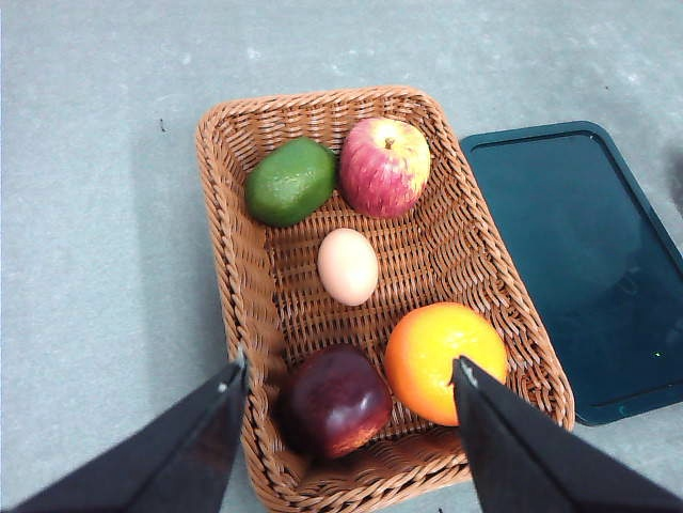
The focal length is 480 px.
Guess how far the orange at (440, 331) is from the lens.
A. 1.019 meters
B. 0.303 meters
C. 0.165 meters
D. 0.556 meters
B
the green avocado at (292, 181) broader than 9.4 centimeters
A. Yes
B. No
B
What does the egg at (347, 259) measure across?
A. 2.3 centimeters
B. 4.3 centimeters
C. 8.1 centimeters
B
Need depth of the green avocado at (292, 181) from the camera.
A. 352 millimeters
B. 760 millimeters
A
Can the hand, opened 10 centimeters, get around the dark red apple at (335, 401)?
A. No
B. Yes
B
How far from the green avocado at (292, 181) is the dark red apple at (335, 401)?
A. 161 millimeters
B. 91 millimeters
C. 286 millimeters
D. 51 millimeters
A
